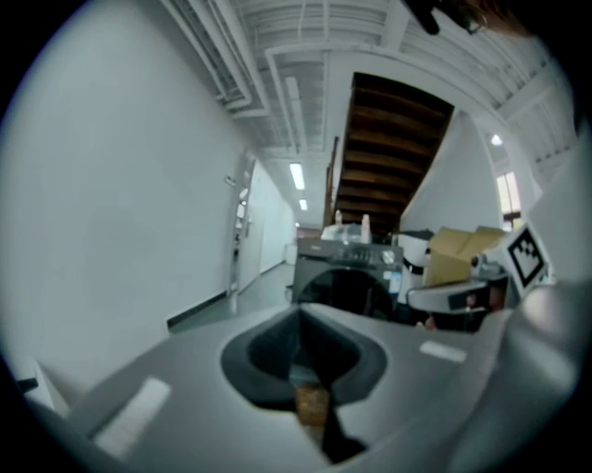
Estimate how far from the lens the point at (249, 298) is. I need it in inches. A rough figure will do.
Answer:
around 67 in
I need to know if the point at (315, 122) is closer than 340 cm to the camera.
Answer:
yep
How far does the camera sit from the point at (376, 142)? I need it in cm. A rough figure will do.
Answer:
around 131 cm
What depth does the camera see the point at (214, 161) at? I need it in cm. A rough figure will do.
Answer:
around 119 cm
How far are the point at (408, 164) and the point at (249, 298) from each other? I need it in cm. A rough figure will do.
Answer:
around 279 cm
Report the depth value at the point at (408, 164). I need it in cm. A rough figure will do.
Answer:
around 144 cm
